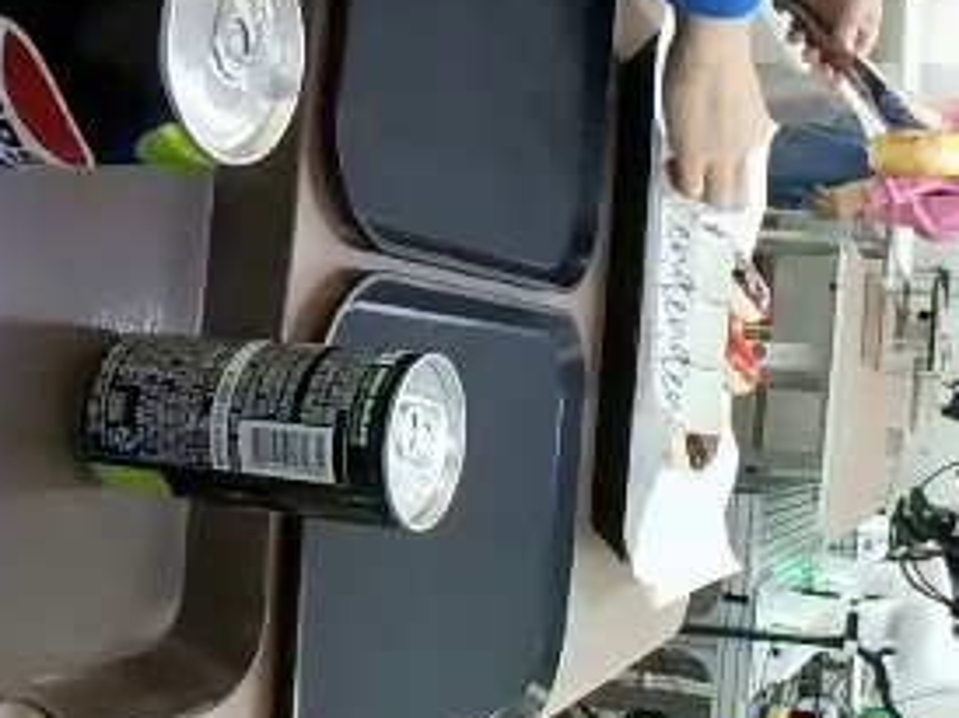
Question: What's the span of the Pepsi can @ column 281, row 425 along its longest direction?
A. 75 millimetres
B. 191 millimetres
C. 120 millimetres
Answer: C

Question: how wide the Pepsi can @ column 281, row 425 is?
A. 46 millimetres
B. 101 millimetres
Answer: A

